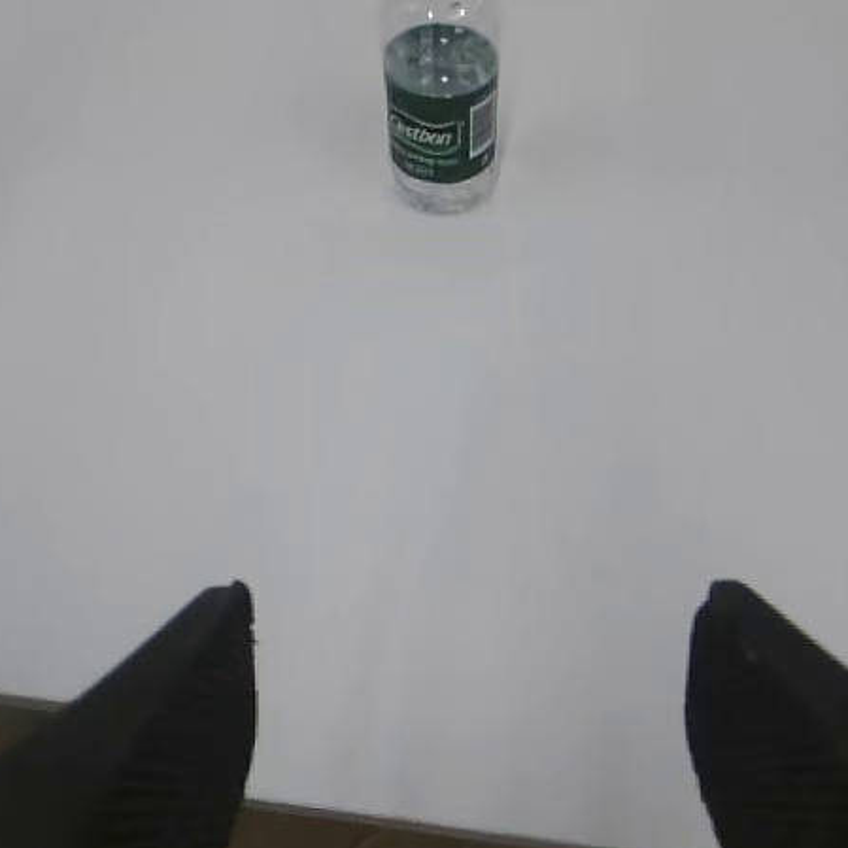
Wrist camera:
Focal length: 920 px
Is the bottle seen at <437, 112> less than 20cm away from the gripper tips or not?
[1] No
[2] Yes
1

